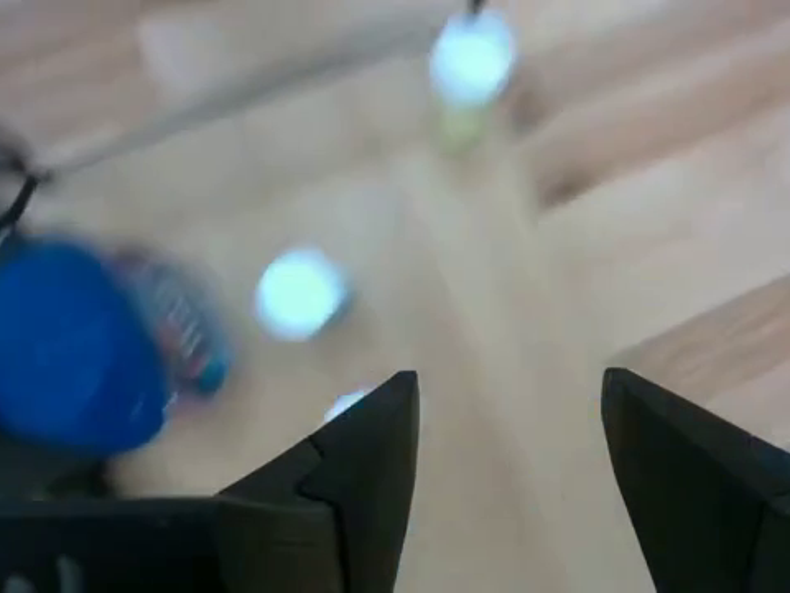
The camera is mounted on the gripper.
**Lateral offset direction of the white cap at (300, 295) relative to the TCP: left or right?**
left

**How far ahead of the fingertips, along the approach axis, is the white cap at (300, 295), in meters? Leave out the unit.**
0.073

